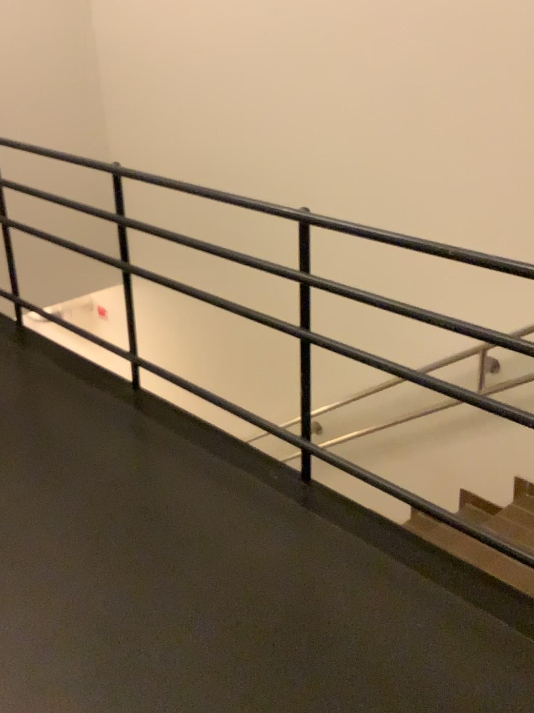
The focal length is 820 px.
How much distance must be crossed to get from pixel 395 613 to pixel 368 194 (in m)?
2.05

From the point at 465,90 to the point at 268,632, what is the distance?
2.13 meters

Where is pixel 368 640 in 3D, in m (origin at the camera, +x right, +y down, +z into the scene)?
(0.24, 0.68, 2.02)

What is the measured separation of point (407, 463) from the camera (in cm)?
405

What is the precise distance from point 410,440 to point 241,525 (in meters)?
1.71

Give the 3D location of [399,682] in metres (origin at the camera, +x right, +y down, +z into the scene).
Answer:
(0.30, 0.73, 1.90)

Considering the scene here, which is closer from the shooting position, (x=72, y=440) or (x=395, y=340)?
(x=72, y=440)

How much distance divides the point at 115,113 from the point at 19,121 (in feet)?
1.87

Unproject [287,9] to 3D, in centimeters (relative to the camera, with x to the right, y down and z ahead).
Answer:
(9, -156, 363)

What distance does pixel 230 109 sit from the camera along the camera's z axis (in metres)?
4.12

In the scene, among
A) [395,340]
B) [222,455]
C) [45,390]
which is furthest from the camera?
[395,340]

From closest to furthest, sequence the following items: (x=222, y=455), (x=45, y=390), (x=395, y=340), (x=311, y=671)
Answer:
(x=311, y=671)
(x=222, y=455)
(x=45, y=390)
(x=395, y=340)

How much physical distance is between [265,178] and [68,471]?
194 cm

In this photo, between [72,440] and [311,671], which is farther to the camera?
[72,440]

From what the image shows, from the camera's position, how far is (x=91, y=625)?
210 centimetres

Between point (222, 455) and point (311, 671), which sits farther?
point (222, 455)

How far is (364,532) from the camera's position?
240 centimetres

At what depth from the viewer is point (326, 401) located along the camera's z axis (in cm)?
427

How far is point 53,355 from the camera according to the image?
357 cm

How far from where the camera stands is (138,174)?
2.79 meters

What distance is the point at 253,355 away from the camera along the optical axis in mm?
4819

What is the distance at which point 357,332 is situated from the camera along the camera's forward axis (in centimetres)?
386

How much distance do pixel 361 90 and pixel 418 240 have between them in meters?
1.65
